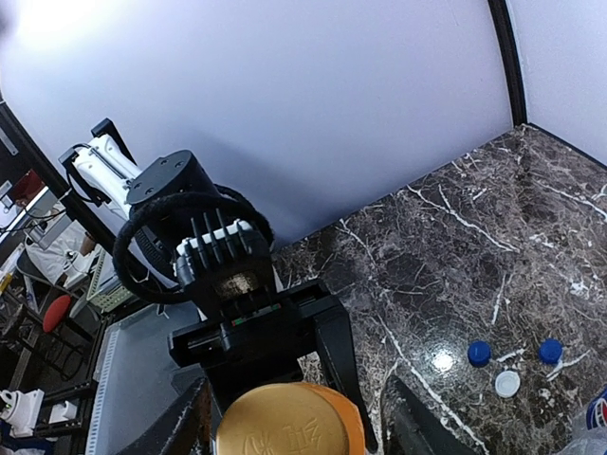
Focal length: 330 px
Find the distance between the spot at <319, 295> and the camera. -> Around 192mm.
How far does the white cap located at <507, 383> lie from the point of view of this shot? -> Roughly 300mm from the viewpoint.
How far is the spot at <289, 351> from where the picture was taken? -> Its depth is about 180mm.
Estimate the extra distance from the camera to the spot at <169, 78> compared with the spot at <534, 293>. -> 149mm more distance.
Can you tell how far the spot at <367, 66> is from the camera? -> Maybe 560mm.
